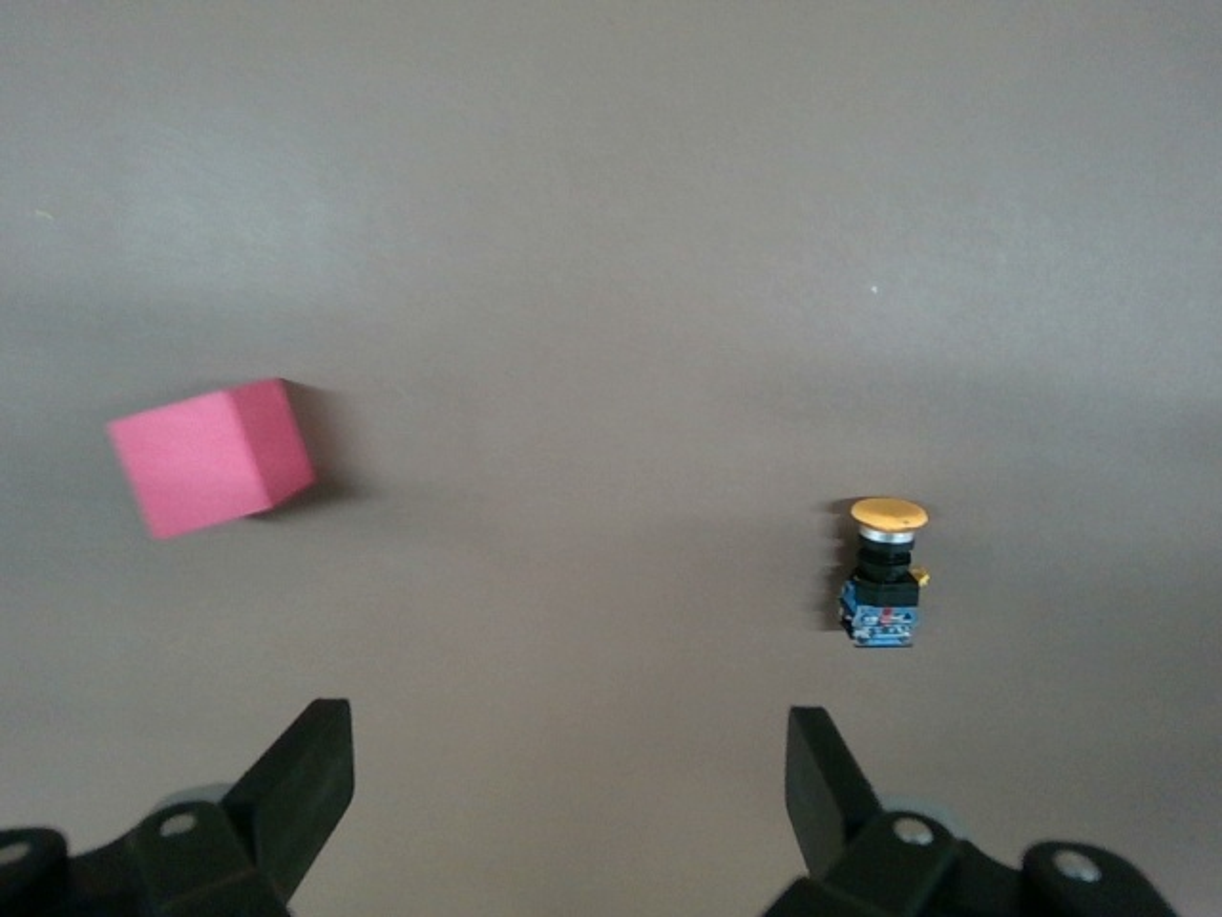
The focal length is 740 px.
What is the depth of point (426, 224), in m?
0.378
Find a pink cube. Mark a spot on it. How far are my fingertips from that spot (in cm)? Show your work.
Where the fingertips would meet: pixel (570, 746), depth ~ 16.4 cm
Pink cube: pixel (218, 457), depth ~ 34.1 cm
Forward = object depth - fingertip depth = 34.1 - 16.4 = 17.7 cm
Right of the fingertips ~ -17.4 cm
Down from the fingertips ~ -6.6 cm
Straight-line distance = sqrt(forward**2 + right**2 + down**2) = sqrt(17.7**2 + (-17.4)**2 + (-6.6)**2) = 25.7 cm
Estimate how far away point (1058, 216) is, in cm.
38.5
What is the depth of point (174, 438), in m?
0.338
